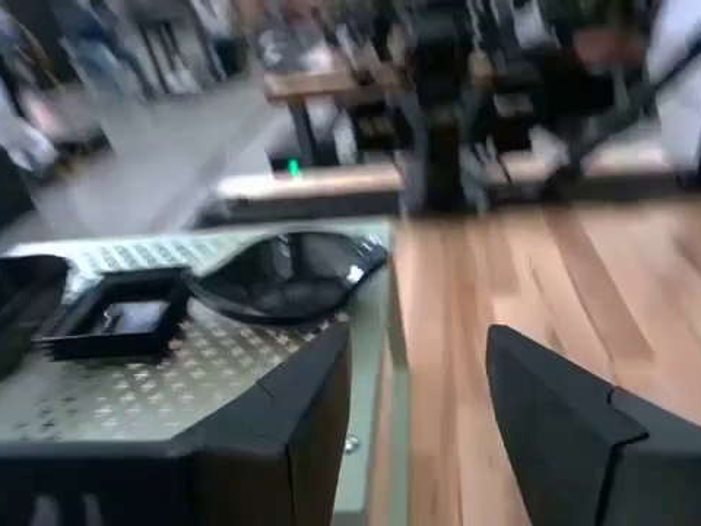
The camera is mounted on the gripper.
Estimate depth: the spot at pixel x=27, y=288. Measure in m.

0.306 metres.

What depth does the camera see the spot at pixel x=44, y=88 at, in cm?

395.9 centimetres.

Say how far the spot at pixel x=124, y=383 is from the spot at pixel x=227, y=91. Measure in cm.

548.7 centimetres.

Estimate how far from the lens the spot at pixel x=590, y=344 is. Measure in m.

0.433 metres.

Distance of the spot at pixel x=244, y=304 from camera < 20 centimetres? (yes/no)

No.

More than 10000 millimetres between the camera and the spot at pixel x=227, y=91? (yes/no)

No.

